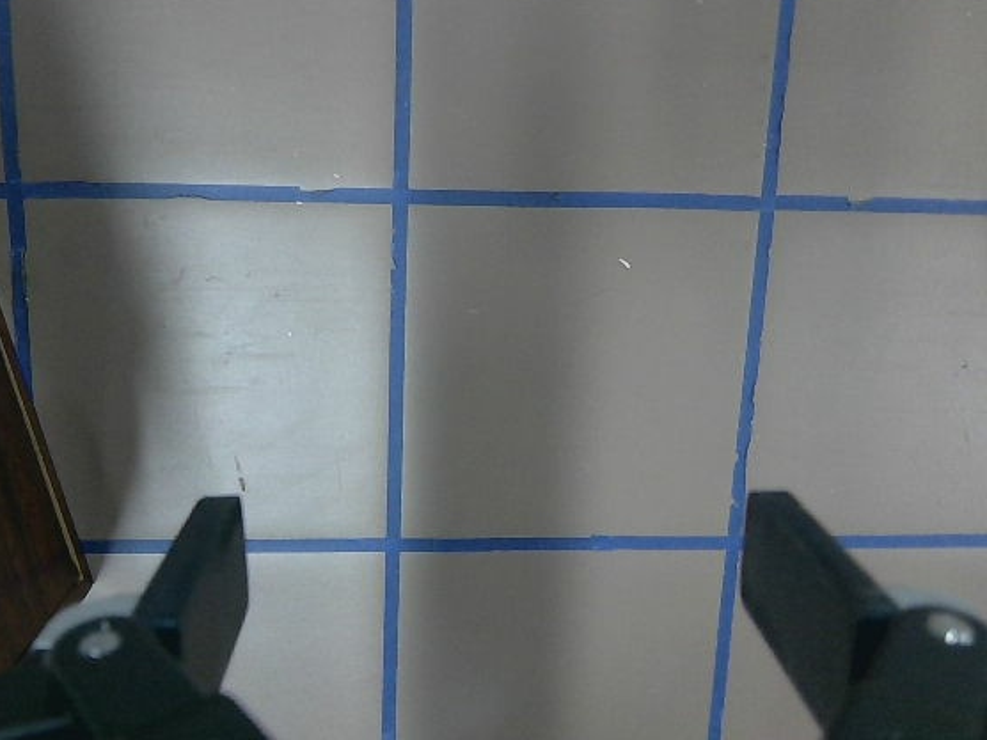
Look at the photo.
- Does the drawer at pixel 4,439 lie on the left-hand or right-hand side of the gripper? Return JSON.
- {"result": "left"}
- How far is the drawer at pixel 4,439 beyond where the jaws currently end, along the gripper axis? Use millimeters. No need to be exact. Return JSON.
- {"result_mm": 309}
